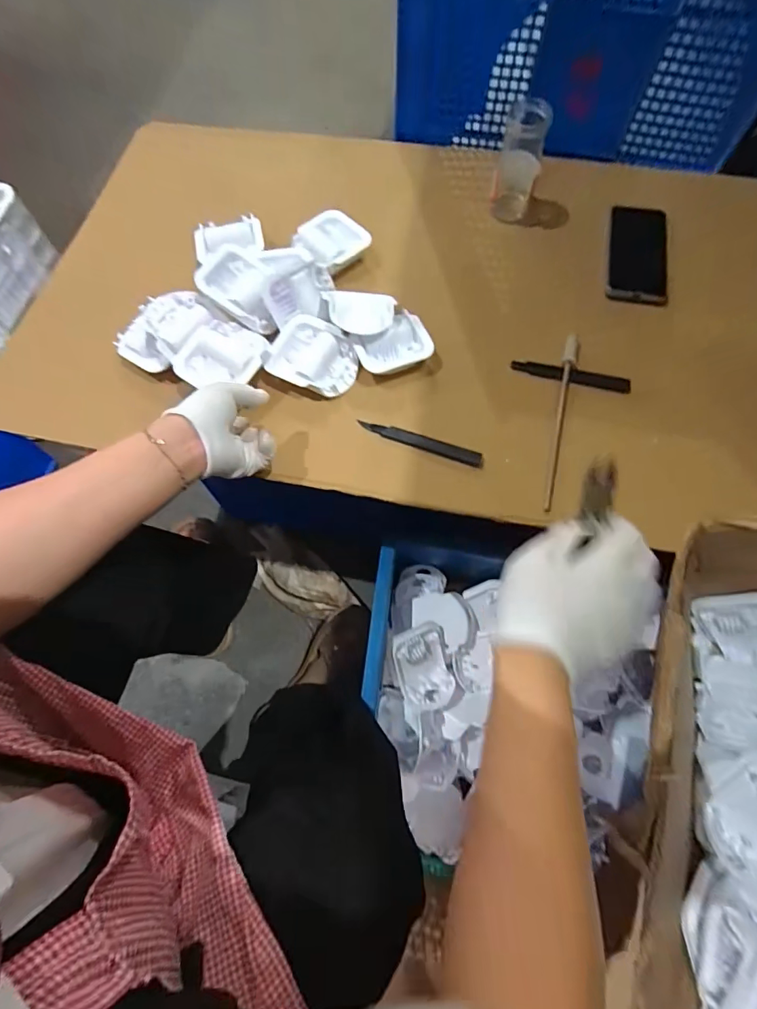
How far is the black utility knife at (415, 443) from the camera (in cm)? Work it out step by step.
Edges: (358, 422), (483, 463)
Actual size parallel to the image plane ≈ 15.2 cm
Size in the image = √((483 − 358)² + (463 − 422)²) = 132 px
Focal length ≈ 470 px
Depth = focal length × actual size ÷ size in the image = 470 × 15.2 ÷ 132 = 54.1 cm
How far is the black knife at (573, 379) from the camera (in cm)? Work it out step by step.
Edges: (510, 363), (631, 388)
Actual size parallel to the image plane ≈ 15.1 cm
Size in the image = √((631 − 510)² + (388 − 363)²) = 124 px
Depth = focal length × actual size ÷ size in the image = 470 × 15.1 ÷ 124 = 57.2 cm
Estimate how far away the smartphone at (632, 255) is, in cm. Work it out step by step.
Edges: (641, 207), (636, 303)
Actual size parallel to the image plane ≈ 12.8 cm
Size in the image = √((641 − 636)² + (303 − 207)²) = 96 px
Depth = focal length × actual size ÷ size in the image = 470 × 12.8 ÷ 96 = 62.7 cm
